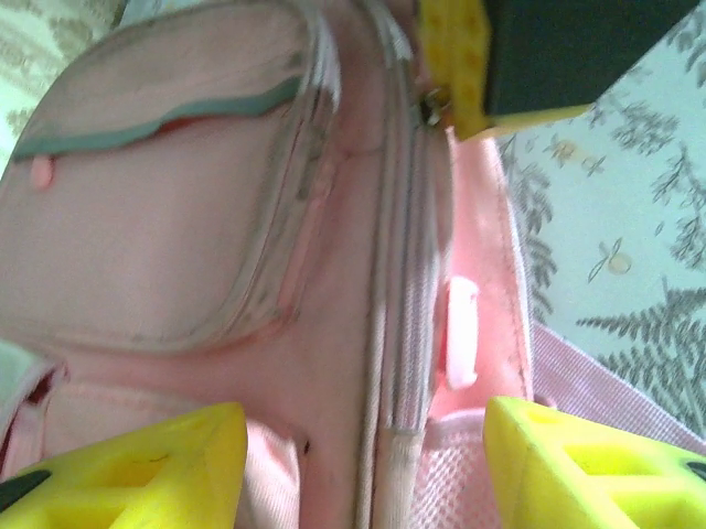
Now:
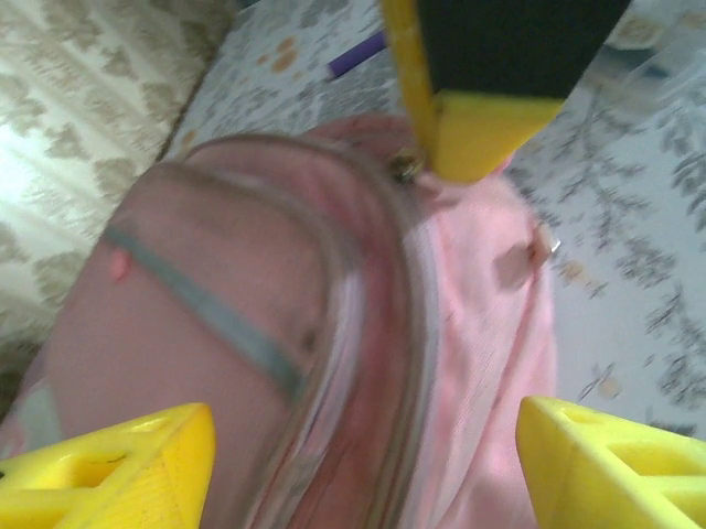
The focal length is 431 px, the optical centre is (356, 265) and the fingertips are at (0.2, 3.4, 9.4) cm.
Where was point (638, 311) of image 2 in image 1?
[642, 180]
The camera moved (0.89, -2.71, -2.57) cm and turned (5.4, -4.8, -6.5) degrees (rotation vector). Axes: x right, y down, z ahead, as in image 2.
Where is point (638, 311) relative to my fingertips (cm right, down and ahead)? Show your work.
In image 1: (642, 180)
Lens distortion: small
Without the rotation = (642, 180) rotated by (-5.4, 4.8, 6.5) degrees = (700, 254)
Parallax in x = 700 - 638 = 62 px
Pixels from centre = 700 - 356 = 344 px
Depth = (focal length · move right - pixels from centre · move ahead) / parallax = (431 · 0.89 - 344 · (-2.57)) / 62 = (383.59 - (-884.08)) / 62 = 1267.67 / 62 = 20.4 cm
Right of the camera ≈ 13.5 cm
Down from the camera ≈ 2.2 cm
From the fingertips = (right, down, depth) - fingertips = (13.5, 2.2, 20.4) - (0.2, 3.4, 9.4) = (13.3, -1.2, 11.0) cm
Between the fingers? no
